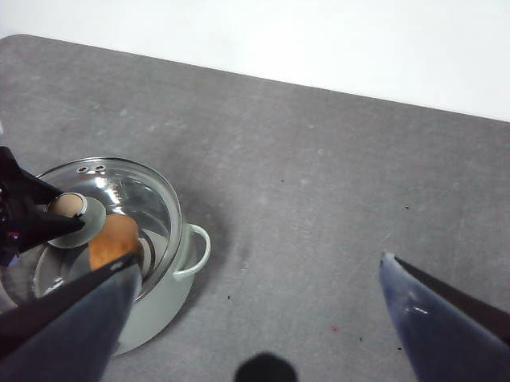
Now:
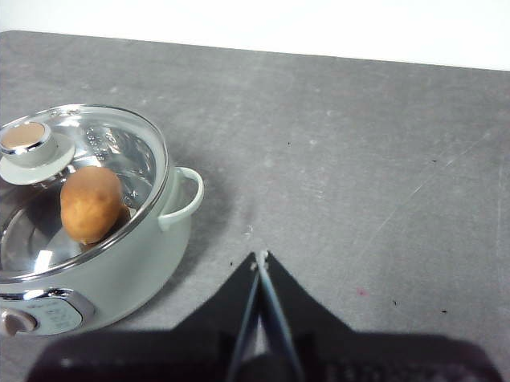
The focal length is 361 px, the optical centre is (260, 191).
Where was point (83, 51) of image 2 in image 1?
[93, 66]
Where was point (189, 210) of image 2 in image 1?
[199, 268]
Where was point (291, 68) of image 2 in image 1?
[288, 100]
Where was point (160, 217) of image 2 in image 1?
[175, 273]
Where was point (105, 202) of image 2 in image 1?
[127, 250]
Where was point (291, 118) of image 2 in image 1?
[286, 155]
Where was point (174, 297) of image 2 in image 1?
[180, 325]
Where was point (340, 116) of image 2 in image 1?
[330, 156]
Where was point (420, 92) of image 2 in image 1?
[402, 135]
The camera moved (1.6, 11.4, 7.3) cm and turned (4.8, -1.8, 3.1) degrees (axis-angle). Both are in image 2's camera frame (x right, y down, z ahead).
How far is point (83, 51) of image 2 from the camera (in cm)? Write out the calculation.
Match in image 1: (93, 66)
Lens distortion: small
Corrected for the turn = (93, 66) rotated by (-4.8, 1.8, -3.1) degrees = (105, 109)
Shift in y = 109 - 51 = 58 px
Pixels from centre = 109 - 191 = -82 px
Depth = (focal length * move down - pixels from centre * move ahead) / shift = (361 * 11.4 - (-82) * 7.3) / 58 = (4115.4 - (-598.6)) / 58 = 4714 / 58 = 81.3 cm
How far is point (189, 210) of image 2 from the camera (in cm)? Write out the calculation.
Match in image 1: (199, 268)
Lens distortion: small
Corrected for the turn = (199, 268) rotated by (-4.8, 1.8, -3.1) degrees = (215, 303)
Shift in y = 303 - 210 = 93 px
Pixels from centre = 303 - 191 = 112 px
Depth = (focal length * move down - pixels from centre * move ahead) / shift = (361 * 11.4 - 112 * 7.3) / 93 = (4115.4 - 817.6) / 93 = 3297.8 / 93 = 35.5 cm
